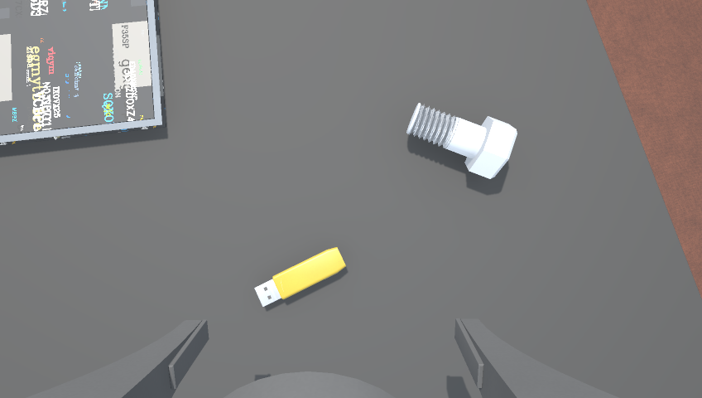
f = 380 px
Are the gripper fingertips closer than 100 mm to the bolt?
=> no
Across and up/down, how far is the point at (60, 342) from where the TCP is pointing (millimeters)? Use signs: + is right and up.
=> [-159, -46]
Measure the sideways offset of the plug from the jaws. I need it in millimeters. Use signs: + is right.
=> -22
What is the projected distance from the fingertips to the plug along the approach direction (millimeters)?
=> 71
From the tips of the fingers, how far is it to the point at (65, 285) (millimeters)?
=> 175
Tell me how far the end effector's fingertips are from the point at (101, 94). I need it in millimeters.
=> 191
How far is the point at (60, 342) beyond where the jaws currently end, along the gripper axis (millimeters)?
=> 62
